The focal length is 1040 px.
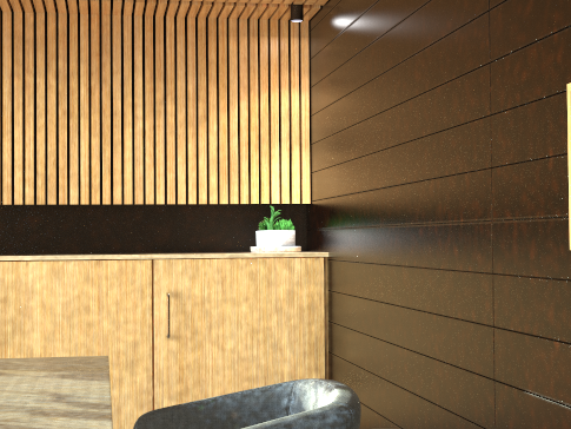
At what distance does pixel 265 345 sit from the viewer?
7386 mm

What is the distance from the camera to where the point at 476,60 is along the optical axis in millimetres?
4510

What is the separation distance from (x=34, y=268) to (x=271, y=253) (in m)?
1.63

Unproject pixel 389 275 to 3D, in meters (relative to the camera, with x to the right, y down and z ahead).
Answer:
(0.59, 0.34, 5.90)

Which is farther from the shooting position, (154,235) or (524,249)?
(154,235)

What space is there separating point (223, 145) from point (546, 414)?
4580 mm

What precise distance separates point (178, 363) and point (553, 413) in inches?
155

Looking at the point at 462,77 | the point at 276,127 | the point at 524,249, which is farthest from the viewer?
the point at 276,127

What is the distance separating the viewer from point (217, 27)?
323 inches

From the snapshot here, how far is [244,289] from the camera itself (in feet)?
24.2

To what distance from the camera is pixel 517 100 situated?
160 inches

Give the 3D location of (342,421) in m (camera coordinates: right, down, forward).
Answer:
(0.15, 0.55, 2.79)

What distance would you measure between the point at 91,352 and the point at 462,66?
3648mm

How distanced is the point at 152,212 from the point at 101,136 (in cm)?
70

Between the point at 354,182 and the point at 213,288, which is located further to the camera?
the point at 213,288

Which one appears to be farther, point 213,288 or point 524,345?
point 213,288

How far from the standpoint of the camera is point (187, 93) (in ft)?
26.1

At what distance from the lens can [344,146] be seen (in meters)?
6.97

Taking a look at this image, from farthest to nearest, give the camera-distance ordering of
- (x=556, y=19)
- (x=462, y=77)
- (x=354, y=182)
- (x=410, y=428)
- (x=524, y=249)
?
(x=354, y=182) > (x=410, y=428) > (x=462, y=77) > (x=524, y=249) > (x=556, y=19)

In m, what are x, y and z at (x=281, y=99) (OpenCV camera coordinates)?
(-0.03, -0.89, 8.07)

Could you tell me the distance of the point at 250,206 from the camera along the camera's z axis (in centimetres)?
821

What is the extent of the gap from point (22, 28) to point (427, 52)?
3780 millimetres

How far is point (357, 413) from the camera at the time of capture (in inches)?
112
